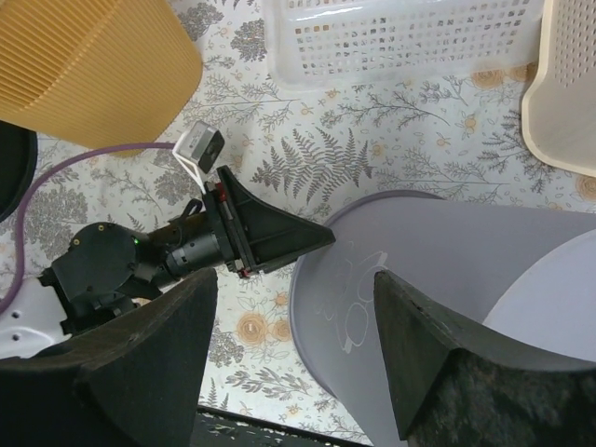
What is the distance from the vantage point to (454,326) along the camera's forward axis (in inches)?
3.52

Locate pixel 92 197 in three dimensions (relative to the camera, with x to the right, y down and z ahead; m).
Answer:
(-0.294, -0.037, 0.572)

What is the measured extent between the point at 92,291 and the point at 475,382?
0.336m

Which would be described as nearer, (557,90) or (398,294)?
(398,294)

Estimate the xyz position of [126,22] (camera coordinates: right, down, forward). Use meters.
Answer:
(-0.164, -0.191, 0.382)

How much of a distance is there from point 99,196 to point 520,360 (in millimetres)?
601

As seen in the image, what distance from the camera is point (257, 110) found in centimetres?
54.4

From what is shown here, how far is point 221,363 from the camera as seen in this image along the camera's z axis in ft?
1.689

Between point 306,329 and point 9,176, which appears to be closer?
point 306,329

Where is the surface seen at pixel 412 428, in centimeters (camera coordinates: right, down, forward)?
(2.8, 5.1, 9.9)

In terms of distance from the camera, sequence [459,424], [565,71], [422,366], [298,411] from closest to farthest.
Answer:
[459,424]
[422,366]
[565,71]
[298,411]

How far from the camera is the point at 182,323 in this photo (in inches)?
4.08

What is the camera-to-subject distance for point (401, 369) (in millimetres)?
109

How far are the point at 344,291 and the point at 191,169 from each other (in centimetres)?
18.4

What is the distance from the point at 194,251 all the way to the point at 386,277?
275mm

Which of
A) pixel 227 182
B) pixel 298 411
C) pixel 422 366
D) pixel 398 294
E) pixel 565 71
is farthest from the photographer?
pixel 298 411

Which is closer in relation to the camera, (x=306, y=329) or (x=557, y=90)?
(x=306, y=329)

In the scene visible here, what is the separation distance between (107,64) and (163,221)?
21.7 centimetres

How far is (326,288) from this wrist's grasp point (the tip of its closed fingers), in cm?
19.9

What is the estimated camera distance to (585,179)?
466 millimetres

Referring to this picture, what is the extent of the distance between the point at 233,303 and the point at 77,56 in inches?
12.65

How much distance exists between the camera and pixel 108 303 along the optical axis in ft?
1.166

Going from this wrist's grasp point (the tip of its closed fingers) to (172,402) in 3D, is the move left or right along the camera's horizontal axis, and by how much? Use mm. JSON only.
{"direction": "left", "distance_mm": 29}

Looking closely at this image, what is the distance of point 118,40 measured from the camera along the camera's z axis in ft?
1.273

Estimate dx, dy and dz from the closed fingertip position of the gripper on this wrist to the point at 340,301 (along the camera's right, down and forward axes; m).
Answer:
(0.034, 0.039, 0.158)

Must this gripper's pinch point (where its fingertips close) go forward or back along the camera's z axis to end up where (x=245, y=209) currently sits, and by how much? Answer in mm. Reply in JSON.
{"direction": "forward", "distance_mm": 218}

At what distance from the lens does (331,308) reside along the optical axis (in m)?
0.318
